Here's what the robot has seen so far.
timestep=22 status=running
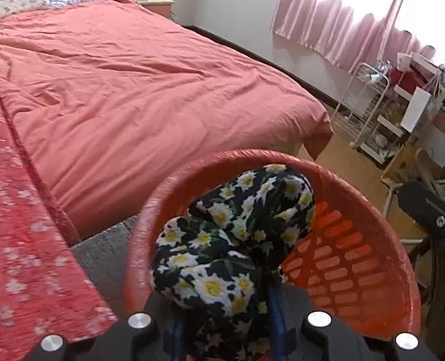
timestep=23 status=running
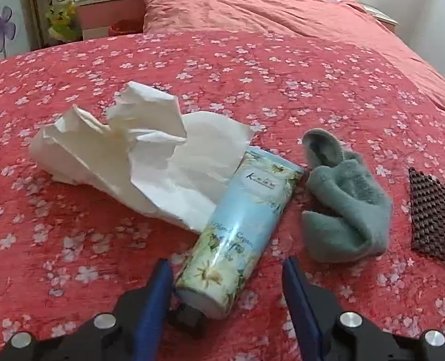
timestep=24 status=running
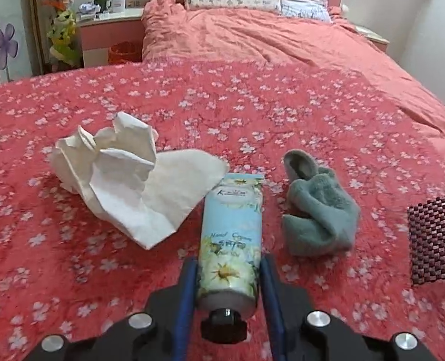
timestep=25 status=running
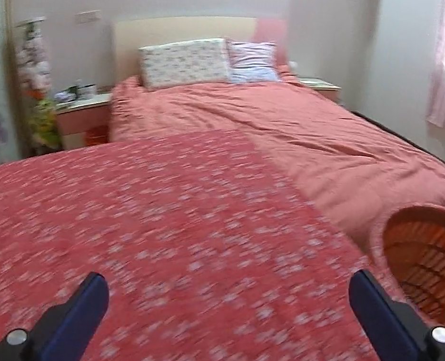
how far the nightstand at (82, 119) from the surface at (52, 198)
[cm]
about 174.7 cm
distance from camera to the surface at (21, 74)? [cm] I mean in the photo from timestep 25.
about 173.3 cm
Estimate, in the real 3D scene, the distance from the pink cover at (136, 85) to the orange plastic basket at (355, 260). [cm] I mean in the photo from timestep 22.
about 81.3 cm
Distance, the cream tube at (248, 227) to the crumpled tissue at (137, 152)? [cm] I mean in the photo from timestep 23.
about 5.8 cm
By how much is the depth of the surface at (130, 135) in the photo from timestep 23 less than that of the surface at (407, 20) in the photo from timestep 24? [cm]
214.5 cm
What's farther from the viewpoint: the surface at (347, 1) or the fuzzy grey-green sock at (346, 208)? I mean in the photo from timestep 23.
the surface at (347, 1)
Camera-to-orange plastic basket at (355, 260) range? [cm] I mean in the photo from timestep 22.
about 31.3 cm
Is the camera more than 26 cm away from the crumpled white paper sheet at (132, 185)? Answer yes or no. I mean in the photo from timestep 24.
no
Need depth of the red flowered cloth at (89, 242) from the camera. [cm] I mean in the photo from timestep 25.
about 32.2 cm
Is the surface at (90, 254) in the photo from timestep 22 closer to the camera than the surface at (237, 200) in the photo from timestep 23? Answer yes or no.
no
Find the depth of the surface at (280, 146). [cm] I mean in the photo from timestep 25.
about 120.5 cm
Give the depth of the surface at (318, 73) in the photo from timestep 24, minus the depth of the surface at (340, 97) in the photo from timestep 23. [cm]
14.2 cm
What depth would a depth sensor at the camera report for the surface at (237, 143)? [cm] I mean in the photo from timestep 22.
about 79.5 cm
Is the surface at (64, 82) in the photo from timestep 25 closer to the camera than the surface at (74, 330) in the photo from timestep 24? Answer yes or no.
no
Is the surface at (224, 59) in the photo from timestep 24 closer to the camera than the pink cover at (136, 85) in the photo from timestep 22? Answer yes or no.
no
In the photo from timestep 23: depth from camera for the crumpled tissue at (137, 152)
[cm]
about 11.9 cm
